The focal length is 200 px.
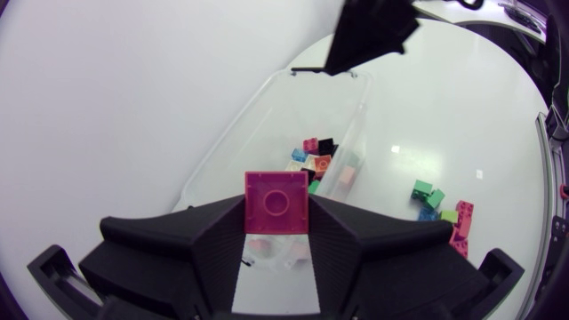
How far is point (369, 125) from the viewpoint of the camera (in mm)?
410

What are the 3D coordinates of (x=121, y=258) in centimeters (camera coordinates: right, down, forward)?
(-4.2, 3.1, 3.6)

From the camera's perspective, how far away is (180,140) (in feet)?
1.661

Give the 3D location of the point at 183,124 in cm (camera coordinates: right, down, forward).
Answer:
(-25.1, -5.7, 50.4)

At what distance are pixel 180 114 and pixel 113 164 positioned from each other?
225 millimetres

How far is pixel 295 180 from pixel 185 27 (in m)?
0.530

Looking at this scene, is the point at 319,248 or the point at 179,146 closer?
the point at 319,248

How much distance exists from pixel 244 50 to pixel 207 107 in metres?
0.222

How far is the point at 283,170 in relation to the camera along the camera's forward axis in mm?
405

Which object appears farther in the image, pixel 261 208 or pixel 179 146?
pixel 179 146

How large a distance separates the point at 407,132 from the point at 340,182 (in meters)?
0.225

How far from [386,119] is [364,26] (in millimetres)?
353

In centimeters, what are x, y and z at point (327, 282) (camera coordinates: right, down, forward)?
(1.9, 5.2, 6.2)

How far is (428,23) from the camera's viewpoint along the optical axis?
55.6 centimetres

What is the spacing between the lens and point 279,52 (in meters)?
0.702

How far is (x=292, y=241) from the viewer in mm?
162

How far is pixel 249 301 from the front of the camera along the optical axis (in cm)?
28.3

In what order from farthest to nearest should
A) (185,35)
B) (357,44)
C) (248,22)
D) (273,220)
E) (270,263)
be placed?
1. (248,22)
2. (185,35)
3. (270,263)
4. (357,44)
5. (273,220)

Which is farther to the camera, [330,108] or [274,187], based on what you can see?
[330,108]

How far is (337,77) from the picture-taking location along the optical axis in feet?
0.949

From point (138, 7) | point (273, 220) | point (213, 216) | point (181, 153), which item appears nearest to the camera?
point (213, 216)

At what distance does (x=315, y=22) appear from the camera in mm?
810

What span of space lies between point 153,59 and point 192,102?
0.165 meters
